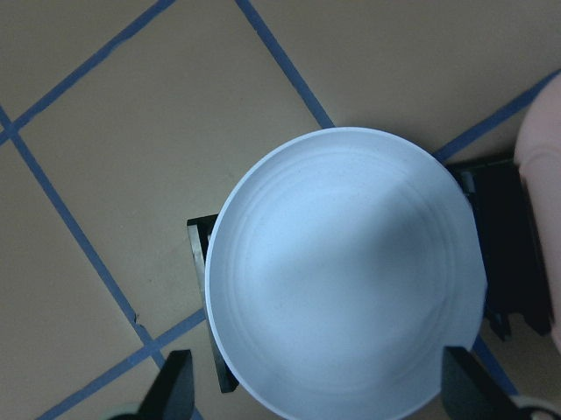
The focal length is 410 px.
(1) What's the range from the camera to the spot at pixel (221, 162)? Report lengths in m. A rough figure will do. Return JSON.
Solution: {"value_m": 0.34}
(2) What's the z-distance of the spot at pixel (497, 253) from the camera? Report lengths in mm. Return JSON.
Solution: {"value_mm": 264}
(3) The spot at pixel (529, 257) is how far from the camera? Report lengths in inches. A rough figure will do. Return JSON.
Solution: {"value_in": 10}
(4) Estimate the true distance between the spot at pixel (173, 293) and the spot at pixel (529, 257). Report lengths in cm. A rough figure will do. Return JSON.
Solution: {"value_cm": 27}
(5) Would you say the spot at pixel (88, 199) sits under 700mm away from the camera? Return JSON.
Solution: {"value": true}
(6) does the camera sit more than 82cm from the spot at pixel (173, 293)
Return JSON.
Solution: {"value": false}
